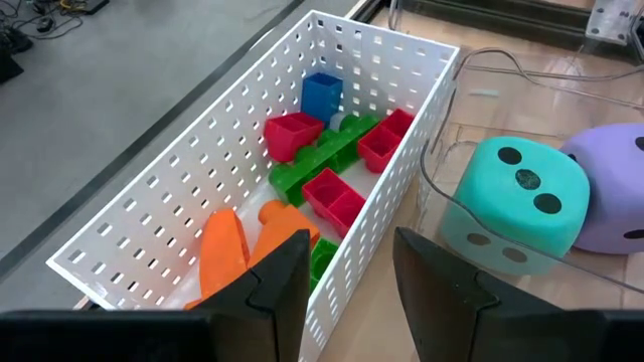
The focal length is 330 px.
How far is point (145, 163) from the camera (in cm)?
149.1
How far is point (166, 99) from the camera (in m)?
1.72
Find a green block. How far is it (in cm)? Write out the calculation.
Pixel: (334, 155)
Endpoints: (317, 144), (339, 172)
Size in the image = √((339 − 317)² + (172 − 144)²) = 36 px
Actual size ≈ 3.6 cm
Distance from the camera = focal length × actual size ÷ size in the image = 330 × 3.6 ÷ 36 = 33.0 cm
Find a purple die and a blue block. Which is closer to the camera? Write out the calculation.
Purple die: at (605, 149), depth ≈ 24.2 cm
Blue block: at (323, 85), depth ≈ 33.0 cm
Compare the depths: 24.2 < 33.0
Closer to the camera: purple die
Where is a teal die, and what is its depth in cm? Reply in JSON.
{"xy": [524, 187], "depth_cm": 22.7}
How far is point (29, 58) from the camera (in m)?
2.01
